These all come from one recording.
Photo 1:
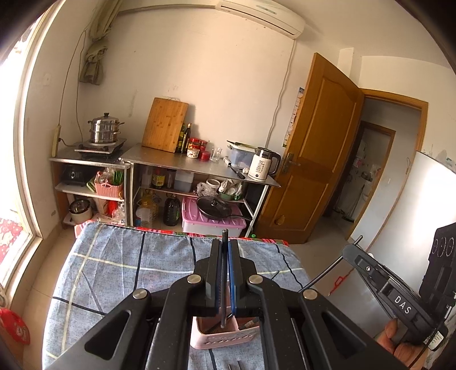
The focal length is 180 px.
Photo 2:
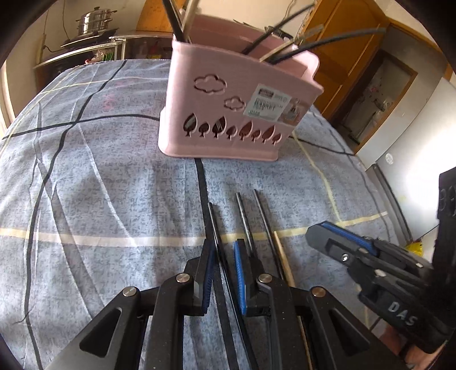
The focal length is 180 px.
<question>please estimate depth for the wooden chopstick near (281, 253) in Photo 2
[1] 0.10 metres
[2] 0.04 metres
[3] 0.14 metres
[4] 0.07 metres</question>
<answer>3</answer>
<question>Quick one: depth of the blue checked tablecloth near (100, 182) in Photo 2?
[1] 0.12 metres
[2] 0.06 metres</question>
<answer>1</answer>
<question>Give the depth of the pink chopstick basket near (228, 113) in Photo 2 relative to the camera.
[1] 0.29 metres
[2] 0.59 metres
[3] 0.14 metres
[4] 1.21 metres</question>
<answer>3</answer>
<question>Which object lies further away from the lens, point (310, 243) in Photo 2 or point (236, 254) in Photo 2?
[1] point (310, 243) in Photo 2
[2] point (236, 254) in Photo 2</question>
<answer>1</answer>
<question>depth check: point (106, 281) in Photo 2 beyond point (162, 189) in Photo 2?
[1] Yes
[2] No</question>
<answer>2</answer>
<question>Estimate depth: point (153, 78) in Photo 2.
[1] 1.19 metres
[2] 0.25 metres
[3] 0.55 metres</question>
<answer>2</answer>
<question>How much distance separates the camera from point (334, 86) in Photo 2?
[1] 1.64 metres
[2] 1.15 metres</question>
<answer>2</answer>
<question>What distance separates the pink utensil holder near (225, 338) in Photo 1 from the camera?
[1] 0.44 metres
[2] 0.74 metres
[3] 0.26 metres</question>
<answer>3</answer>
